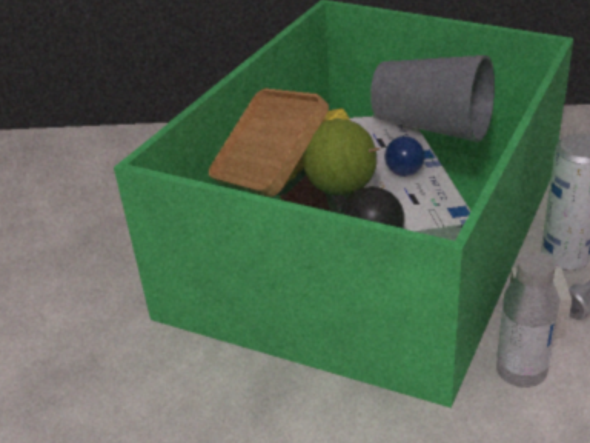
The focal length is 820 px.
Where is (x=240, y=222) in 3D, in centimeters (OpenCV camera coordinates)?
(-4.3, 0.1, 66.7)

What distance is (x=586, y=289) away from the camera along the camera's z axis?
2.425ft

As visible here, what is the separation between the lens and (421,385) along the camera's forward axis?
67.8 cm

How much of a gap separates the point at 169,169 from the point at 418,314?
0.270 metres

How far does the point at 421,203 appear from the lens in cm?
77.8

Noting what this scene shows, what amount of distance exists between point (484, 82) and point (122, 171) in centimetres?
38.1

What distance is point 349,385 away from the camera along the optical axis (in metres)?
0.709

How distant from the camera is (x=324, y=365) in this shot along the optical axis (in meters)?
0.720

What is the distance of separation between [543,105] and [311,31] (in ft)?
1.003

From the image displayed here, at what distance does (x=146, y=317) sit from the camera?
80.2cm

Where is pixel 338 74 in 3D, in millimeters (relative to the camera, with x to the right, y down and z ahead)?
(55, -181, 1020)

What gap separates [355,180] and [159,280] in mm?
202

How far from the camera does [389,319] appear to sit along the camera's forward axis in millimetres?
652

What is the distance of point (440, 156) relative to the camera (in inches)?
39.33

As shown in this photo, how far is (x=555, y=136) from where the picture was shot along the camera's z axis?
0.899 metres

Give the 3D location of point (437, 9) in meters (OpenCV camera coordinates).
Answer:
(0.216, -0.321, 1.239)
